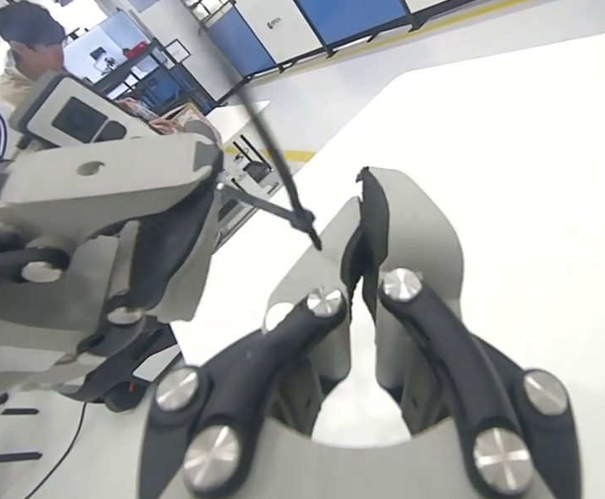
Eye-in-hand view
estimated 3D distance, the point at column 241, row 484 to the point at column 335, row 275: 1.8 in
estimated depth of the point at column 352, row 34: 110.2 in
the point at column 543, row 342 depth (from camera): 8.7 in
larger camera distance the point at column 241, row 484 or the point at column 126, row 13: The point at column 126, row 13
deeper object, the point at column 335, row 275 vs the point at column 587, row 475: The point at column 587, row 475
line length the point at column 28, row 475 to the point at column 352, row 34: 124.4 in
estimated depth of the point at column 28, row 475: 79.3 in
